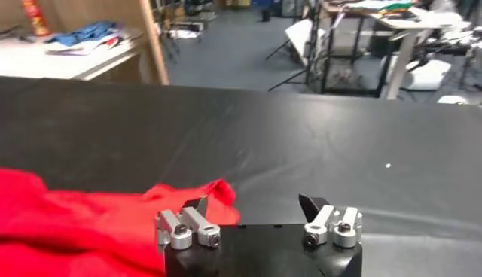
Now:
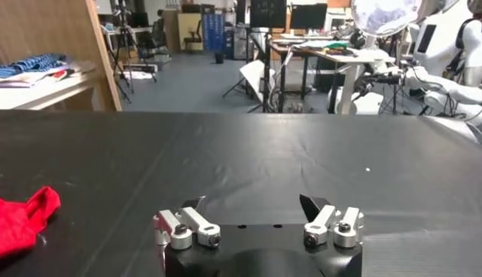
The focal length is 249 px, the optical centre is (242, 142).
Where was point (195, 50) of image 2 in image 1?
[241, 6]
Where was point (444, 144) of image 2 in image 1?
out of view
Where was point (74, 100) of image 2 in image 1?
[126, 64]
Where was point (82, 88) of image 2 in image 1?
[131, 54]
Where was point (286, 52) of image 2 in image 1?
[337, 13]
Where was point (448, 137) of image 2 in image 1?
out of view
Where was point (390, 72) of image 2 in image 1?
[459, 40]
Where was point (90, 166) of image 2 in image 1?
[132, 141]
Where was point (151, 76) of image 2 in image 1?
[196, 35]
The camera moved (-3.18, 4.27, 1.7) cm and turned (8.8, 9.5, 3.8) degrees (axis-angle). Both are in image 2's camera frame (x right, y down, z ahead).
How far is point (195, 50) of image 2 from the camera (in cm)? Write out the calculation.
Same point in image 1: (241, 6)
Lens distortion: small
Without the rotation = (241, 6) rotated by (-8.8, -9.5, -3.8) degrees = (193, 52)
Shift in x = 193 - 195 = -2 px, too small to triangulate
Depth by eye: about 695.3 cm
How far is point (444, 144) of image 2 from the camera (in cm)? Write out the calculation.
Same point in image 1: out of view, so can't triangulate
Depth by eye: about 47.1 cm
